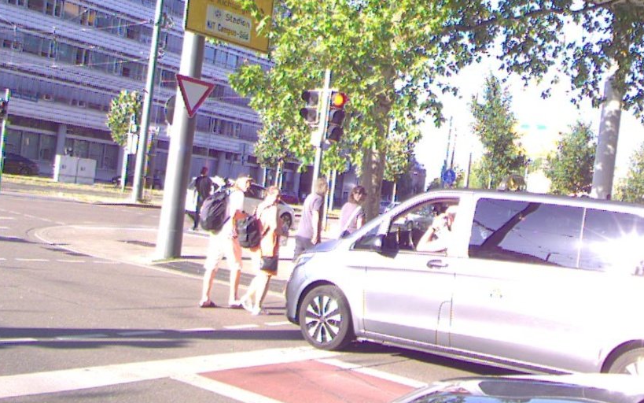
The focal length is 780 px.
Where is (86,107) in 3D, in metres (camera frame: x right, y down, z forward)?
(-19.47, -7.61, 68.78)

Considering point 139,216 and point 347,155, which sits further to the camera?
point 139,216

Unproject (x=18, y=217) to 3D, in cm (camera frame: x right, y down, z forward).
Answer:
(-792, 42, 2176)

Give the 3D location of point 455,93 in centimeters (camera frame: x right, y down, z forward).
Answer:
(275, -213, 1567)

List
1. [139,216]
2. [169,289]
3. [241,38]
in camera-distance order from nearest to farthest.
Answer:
[169,289]
[241,38]
[139,216]

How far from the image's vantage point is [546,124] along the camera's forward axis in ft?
157

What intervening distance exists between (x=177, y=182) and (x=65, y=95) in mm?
14113

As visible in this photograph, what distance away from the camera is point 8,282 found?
10.6 metres

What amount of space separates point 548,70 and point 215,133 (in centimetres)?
6468

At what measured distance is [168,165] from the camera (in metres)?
77.4

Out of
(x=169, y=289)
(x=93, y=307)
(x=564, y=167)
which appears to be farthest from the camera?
(x=564, y=167)

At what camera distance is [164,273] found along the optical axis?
13.6m

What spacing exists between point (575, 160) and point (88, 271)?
3582 centimetres

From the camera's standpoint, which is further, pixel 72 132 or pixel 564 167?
pixel 72 132

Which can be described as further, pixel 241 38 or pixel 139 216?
pixel 139 216

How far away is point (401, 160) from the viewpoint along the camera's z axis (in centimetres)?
4985

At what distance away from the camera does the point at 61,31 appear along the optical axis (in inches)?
2615

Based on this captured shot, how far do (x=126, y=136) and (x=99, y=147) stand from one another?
892 inches

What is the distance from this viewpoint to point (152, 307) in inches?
392

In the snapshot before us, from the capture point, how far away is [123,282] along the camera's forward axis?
11.8m

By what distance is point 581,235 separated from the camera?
6.56 m

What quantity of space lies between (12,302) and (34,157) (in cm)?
6170

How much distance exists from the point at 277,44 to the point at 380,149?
3266mm
